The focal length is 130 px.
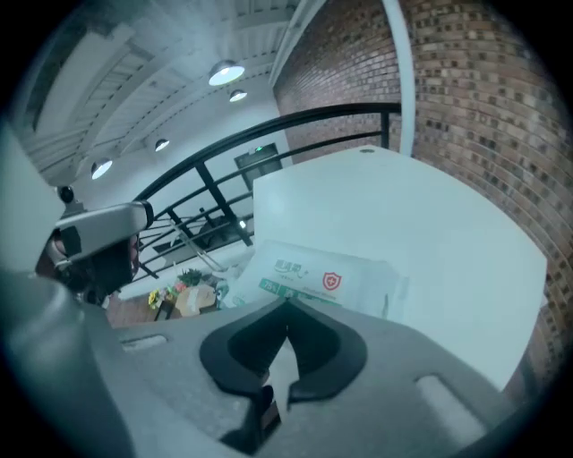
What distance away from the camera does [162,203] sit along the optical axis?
4.652m

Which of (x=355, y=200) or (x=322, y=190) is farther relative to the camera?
(x=322, y=190)

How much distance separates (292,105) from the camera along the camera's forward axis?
286.7cm

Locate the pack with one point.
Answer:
[328, 279]

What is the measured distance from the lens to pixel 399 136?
83.5cm

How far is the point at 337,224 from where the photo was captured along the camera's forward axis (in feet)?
0.835

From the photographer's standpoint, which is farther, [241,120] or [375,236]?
[241,120]

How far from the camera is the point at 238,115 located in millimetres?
4029

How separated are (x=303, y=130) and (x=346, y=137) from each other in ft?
9.722

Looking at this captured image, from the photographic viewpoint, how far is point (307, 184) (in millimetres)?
401

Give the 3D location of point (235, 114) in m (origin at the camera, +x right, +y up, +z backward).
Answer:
(-1.942, 4.372, -3.958)

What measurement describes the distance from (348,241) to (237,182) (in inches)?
258.34

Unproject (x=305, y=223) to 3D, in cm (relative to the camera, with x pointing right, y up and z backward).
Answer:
(3.8, 1.5, -28.5)

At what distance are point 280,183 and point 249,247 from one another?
3.318 feet

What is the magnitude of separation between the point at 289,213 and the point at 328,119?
2.421 meters

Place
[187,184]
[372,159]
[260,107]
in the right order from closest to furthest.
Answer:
[372,159] < [260,107] < [187,184]

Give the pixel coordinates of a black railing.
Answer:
(269,135)

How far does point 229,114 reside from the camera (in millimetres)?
3892

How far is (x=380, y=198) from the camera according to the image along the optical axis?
0.881ft
